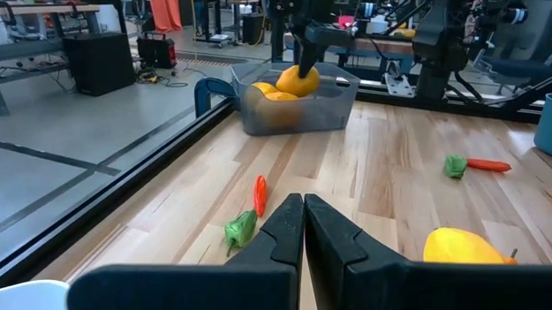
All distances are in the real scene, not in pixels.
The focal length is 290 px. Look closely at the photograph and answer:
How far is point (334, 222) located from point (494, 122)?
617mm

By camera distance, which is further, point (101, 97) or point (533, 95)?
point (101, 97)

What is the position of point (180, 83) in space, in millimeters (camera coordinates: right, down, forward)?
(-1193, -894, 3595)

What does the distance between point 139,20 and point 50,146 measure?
3.14 meters

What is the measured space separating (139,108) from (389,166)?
2967mm

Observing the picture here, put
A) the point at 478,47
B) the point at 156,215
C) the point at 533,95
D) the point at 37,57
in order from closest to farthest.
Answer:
the point at 156,215 → the point at 533,95 → the point at 478,47 → the point at 37,57

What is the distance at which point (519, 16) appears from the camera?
1.19 metres

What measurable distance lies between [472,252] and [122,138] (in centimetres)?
253.4

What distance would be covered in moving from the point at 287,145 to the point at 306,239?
34.5cm

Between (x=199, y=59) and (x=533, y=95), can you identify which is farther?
(x=199, y=59)

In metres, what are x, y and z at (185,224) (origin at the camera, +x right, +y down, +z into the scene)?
(-0.087, 0.067, 0.276)

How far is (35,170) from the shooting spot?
6.114 feet

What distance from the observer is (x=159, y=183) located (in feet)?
1.10

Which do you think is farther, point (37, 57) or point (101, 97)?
point (37, 57)

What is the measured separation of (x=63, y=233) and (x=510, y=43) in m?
3.91

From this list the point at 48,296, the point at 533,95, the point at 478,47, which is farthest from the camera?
the point at 478,47

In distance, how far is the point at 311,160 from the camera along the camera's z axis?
39.3 cm

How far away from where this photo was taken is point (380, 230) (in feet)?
0.92

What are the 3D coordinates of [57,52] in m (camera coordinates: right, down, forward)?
(-2.404, -1.129, 3.161)

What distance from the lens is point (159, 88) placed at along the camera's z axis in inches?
135.07

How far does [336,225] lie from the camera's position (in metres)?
0.08

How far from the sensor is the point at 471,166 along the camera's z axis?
1.281ft

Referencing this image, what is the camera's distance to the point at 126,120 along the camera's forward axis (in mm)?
2616
